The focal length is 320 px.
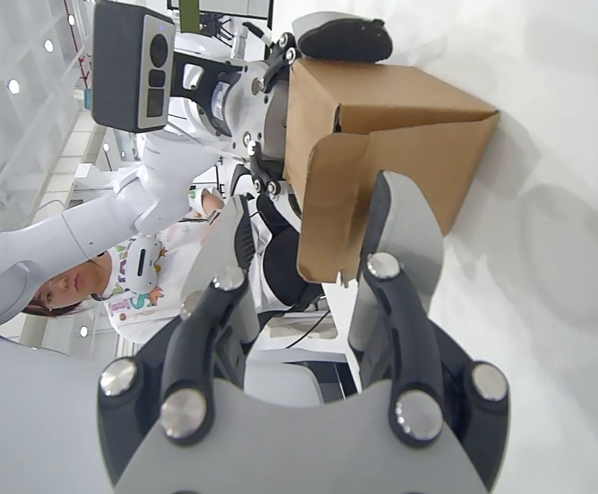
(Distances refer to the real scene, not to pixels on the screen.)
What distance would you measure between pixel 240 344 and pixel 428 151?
10.6 cm

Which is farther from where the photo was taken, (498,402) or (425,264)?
(425,264)

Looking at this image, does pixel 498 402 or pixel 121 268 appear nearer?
pixel 498 402

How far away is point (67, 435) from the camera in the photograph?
0.376 meters

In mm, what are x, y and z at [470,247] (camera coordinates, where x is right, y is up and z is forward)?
(93, 0, 164)

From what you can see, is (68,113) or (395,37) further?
(68,113)

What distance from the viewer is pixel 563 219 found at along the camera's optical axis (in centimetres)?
11.2

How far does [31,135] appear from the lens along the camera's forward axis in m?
4.682

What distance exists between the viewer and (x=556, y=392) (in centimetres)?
13.0

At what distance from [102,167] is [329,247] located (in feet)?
21.066

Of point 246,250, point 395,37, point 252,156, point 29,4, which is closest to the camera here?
point 246,250

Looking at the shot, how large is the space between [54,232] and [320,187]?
0.514 m

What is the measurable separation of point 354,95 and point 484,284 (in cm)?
11.8

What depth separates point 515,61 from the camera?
11.5cm

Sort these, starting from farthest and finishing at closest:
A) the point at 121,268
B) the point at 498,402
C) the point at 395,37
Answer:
1. the point at 121,268
2. the point at 395,37
3. the point at 498,402

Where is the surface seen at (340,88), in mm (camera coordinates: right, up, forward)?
(18, 71, 129)

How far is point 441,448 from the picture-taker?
0.058 meters

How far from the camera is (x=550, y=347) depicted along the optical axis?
0.129 meters

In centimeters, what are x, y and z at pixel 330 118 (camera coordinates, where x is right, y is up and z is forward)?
(1.3, 5.4, 12.4)

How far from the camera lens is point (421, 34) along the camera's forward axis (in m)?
0.167

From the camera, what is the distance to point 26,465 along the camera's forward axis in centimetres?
33.9

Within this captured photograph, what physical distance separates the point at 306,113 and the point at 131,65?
109 millimetres

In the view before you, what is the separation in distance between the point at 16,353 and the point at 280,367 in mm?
358
